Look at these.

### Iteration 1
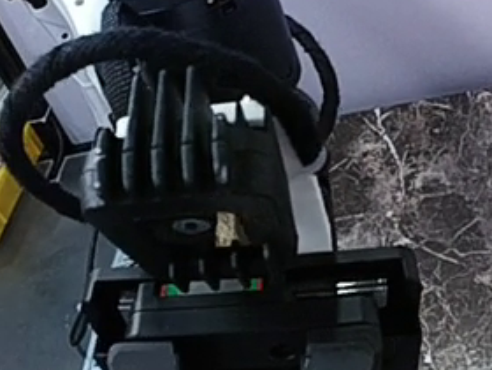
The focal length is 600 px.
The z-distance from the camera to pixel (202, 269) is 17.3 cm.
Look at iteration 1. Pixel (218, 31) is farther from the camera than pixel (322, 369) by 3.5 cm.

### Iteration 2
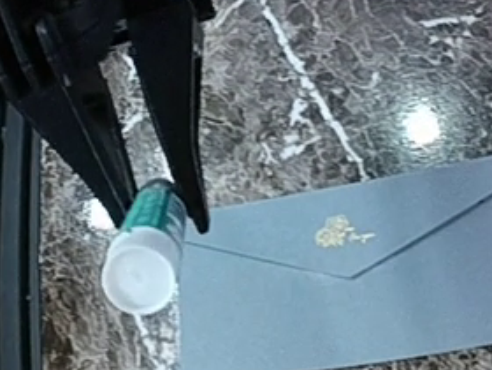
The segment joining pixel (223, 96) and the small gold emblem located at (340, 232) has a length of 13.0 cm.
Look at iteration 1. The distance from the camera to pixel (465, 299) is 52.2 cm.
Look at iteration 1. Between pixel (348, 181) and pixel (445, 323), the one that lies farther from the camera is pixel (348, 181).
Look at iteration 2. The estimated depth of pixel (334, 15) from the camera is 41.4 cm.
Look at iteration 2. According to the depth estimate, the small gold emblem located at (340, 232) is 35.5 cm from the camera.
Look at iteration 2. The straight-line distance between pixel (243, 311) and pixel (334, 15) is 21.3 cm.
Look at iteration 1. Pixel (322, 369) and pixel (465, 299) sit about 41.6 cm from each other.
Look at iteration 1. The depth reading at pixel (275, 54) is 20.0 cm.
